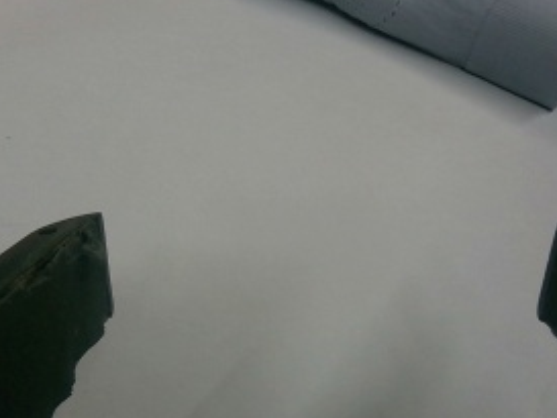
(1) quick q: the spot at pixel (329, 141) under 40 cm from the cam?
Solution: yes
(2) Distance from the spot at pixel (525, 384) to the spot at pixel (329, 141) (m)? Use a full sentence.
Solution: The spot at pixel (525, 384) lies at a distance from the spot at pixel (329, 141) of about 0.12 m.
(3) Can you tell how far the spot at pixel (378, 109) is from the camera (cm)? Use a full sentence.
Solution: The spot at pixel (378, 109) appears at a camera distance of 23 cm.
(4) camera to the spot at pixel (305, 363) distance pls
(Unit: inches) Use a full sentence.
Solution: The range from the camera to the spot at pixel (305, 363) is 5 in.
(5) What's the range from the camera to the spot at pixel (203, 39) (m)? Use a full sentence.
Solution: The depth of the spot at pixel (203, 39) is 0.26 m.
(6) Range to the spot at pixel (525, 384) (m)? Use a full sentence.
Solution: The distance between the lens and the spot at pixel (525, 384) is 0.14 m.
